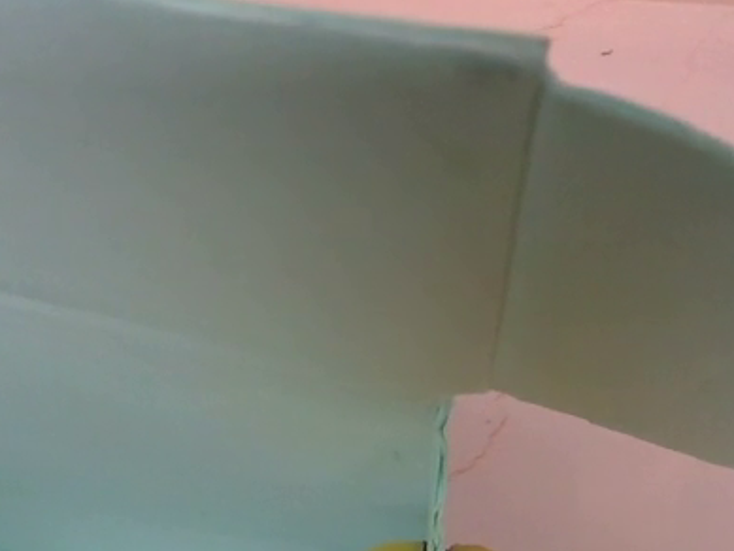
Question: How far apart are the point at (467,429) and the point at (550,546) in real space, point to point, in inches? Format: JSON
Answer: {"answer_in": 1.7}

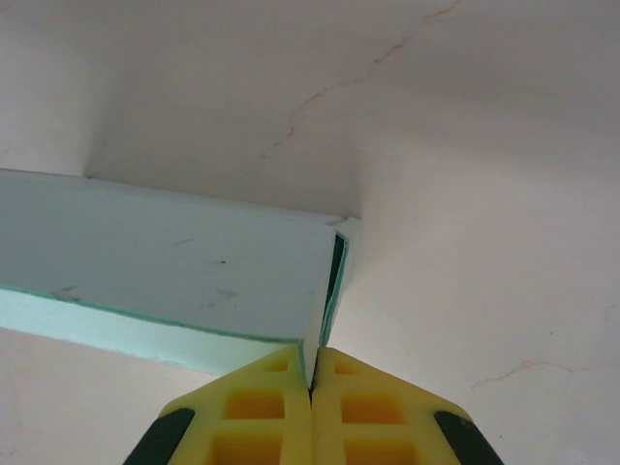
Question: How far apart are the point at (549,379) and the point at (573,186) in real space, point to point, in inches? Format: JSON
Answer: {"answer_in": 3.7}

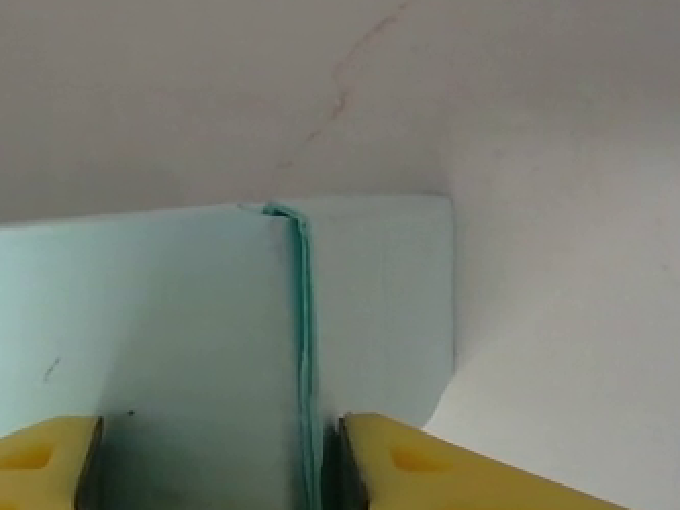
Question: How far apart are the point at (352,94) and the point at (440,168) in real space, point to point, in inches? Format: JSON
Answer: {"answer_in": 1.0}

